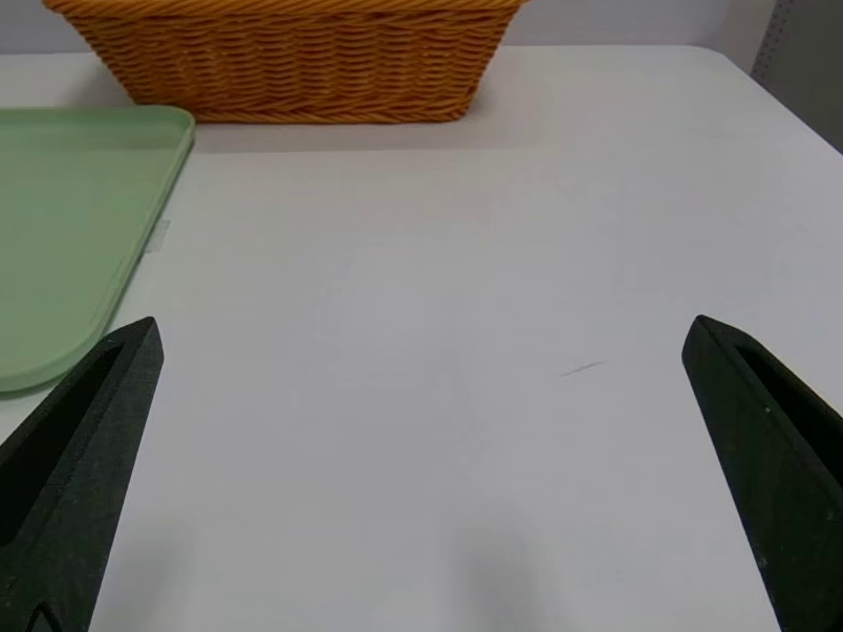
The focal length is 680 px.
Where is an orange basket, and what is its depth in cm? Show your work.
Pixel: (237, 52)
Endpoints: (98, 54), (493, 54)
Apparent size = 493 - 98 = 395 px
Physical size ~ 24.4 cm
Depth = focal length * physical size / apparent size = 680 * 24.4 / 395 = 42.0 cm
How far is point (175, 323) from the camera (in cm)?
29.4
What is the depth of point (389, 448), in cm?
23.9
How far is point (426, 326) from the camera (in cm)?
28.8
